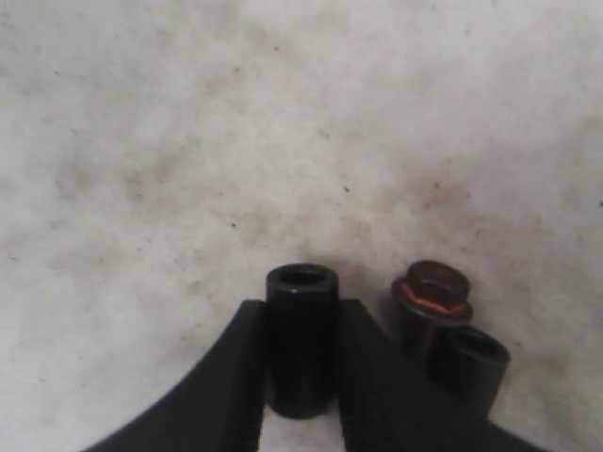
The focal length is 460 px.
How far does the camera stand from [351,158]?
12.1cm

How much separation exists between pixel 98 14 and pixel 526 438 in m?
0.164

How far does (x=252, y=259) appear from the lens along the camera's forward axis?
0.431ft

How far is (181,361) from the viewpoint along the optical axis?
0.466ft

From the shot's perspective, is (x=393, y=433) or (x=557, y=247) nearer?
(x=393, y=433)

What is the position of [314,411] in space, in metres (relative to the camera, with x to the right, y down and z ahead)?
(0.003, 0.051, 0.113)

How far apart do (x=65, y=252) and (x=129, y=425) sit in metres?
0.089

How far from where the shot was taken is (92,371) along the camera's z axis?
148 millimetres

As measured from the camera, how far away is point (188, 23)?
0.389 feet

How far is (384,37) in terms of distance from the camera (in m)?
0.113

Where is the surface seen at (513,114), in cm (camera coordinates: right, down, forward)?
(5.1, -2.2, 11.3)

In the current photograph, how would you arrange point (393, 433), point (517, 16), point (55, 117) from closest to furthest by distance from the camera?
point (393, 433) < point (517, 16) < point (55, 117)

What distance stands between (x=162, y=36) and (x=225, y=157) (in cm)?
3.5

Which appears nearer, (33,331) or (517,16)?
(517,16)

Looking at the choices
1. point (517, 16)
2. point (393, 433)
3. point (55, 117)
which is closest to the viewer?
point (393, 433)

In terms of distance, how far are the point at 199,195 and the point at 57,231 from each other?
4.6 cm

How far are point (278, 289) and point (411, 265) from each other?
0.130 ft

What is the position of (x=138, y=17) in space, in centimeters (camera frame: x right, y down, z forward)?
(-4.2, -4.8, 12.0)

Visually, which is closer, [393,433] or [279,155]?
[393,433]

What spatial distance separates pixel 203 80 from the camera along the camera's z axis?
0.399ft

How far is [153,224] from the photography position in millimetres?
133

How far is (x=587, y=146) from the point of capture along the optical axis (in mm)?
112

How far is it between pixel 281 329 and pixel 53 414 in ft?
0.325
